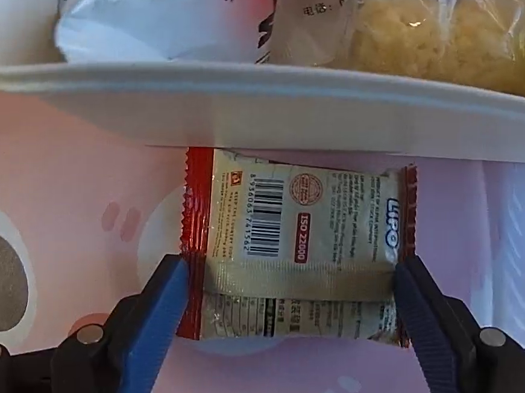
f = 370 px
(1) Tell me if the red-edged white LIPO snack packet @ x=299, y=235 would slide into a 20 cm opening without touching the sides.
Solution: Yes
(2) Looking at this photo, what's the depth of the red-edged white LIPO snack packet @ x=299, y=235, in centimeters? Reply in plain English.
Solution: In camera coordinates, the red-edged white LIPO snack packet @ x=299, y=235 has a depth of 11.8 cm.
